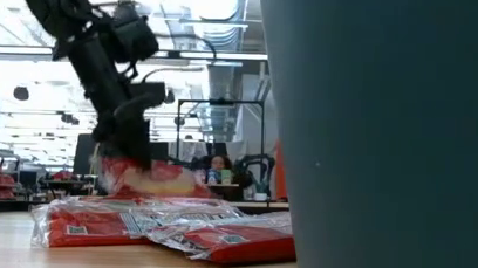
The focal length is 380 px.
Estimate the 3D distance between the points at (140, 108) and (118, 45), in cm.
13.6
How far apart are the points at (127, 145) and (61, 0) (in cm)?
21.4
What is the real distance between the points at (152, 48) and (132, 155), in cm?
17.6
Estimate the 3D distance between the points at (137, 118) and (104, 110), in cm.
4.7
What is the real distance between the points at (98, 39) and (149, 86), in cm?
9.7
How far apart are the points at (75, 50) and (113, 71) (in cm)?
5.7
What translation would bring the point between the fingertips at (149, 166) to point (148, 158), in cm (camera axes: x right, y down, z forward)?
0.0, -1.3, -0.8
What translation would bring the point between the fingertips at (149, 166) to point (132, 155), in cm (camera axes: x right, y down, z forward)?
-2.2, -1.8, -1.6
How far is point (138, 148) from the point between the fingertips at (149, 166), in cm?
3.7
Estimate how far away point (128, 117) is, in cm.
49.4
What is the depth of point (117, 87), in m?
0.56
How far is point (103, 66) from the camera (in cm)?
55.1
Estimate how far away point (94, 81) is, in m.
0.55
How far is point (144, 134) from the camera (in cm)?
57.9
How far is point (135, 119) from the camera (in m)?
0.56
